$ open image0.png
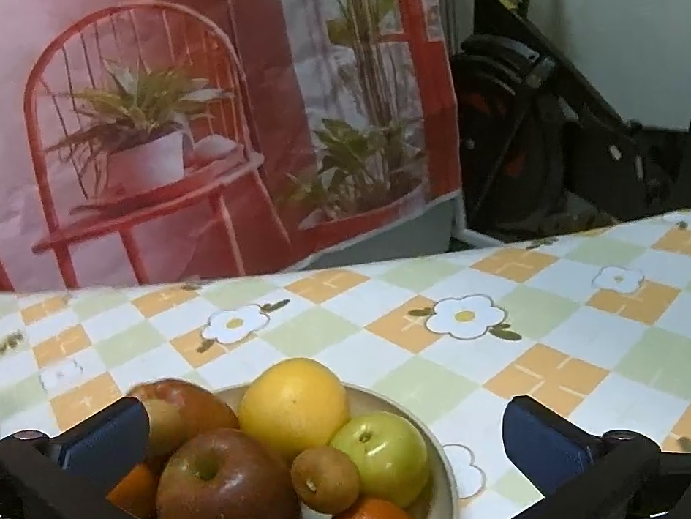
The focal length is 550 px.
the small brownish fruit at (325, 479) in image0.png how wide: about 0.025 meters
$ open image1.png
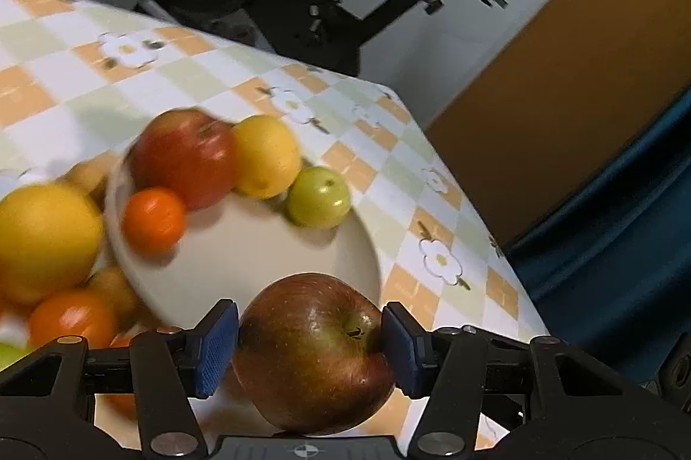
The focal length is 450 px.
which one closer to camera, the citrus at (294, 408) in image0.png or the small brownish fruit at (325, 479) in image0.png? the small brownish fruit
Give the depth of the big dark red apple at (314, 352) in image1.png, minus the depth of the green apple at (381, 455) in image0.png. -0.085 meters
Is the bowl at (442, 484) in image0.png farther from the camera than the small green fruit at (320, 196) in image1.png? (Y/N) N
